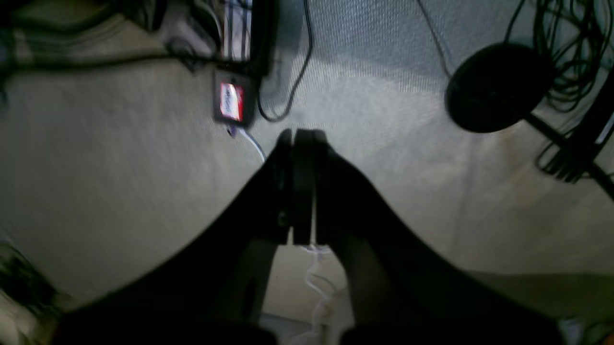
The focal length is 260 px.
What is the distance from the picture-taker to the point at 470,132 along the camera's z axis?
10.54 inches

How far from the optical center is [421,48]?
0.23 m

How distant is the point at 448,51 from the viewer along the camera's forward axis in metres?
0.23

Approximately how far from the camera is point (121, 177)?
0.34 m

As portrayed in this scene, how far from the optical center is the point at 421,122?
266 mm

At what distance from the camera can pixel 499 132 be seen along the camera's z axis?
0.27 m

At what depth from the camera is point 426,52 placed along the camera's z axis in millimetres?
231

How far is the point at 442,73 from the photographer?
0.24m

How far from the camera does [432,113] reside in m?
0.26
